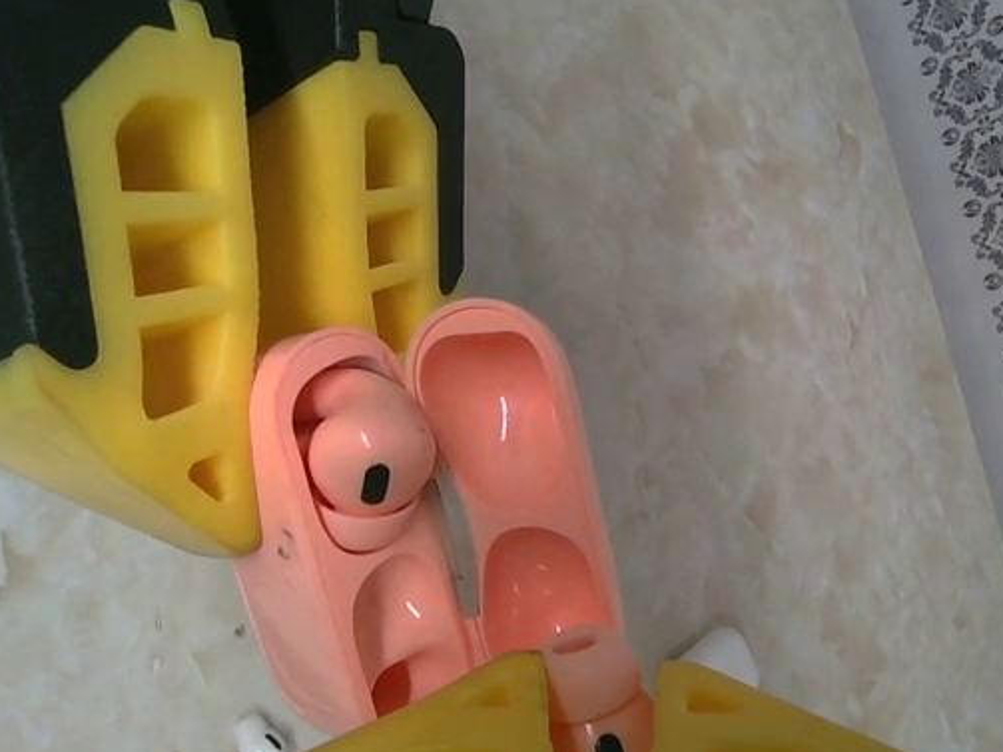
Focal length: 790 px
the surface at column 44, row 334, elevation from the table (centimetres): 27.1
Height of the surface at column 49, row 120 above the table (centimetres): 27.9
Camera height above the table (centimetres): 35.9
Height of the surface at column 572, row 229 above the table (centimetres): 0.0
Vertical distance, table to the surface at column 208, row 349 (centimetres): 26.1
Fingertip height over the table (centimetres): 27.6
